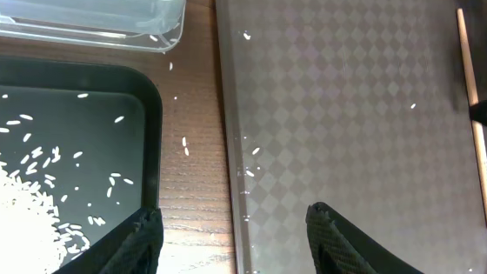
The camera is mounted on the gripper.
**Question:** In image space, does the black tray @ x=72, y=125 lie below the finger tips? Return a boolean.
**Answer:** False.

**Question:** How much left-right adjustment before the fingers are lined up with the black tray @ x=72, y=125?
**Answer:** Left 0.109 meters.

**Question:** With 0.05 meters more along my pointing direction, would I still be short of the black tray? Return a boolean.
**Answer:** True

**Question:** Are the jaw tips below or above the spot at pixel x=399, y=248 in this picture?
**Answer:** Above.

